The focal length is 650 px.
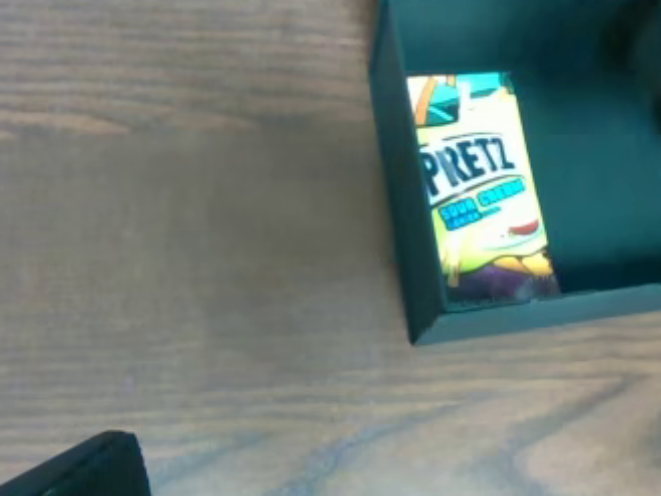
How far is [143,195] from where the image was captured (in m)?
0.393

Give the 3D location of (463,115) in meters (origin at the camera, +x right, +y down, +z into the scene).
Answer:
(0.080, -0.079, 0.380)

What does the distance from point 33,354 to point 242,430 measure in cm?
11.4

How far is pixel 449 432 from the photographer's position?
1.162 feet

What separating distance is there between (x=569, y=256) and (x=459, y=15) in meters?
0.159

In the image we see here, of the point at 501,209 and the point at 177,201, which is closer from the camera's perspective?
the point at 501,209

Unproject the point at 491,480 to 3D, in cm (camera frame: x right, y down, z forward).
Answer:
(8.8, 12.7, 34.6)

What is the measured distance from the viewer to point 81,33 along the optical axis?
0.425 metres

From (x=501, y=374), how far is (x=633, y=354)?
85 mm

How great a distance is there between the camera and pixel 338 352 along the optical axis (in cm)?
36.7

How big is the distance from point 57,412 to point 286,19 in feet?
0.881

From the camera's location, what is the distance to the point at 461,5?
36.1cm

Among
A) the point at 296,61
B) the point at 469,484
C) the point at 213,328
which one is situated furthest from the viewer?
the point at 296,61

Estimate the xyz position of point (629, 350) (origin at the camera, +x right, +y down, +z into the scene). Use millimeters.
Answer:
(180, 62, 370)

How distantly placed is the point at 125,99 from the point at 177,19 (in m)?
0.064

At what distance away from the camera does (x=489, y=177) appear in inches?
14.39

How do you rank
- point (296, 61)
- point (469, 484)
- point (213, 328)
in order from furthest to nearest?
point (296, 61), point (213, 328), point (469, 484)

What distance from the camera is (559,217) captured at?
393 millimetres

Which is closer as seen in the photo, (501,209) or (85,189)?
(501,209)

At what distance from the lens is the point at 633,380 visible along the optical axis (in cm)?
36.4

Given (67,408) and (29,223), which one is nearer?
(67,408)

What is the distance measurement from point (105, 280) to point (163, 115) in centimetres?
10.4

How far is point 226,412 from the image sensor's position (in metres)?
0.356
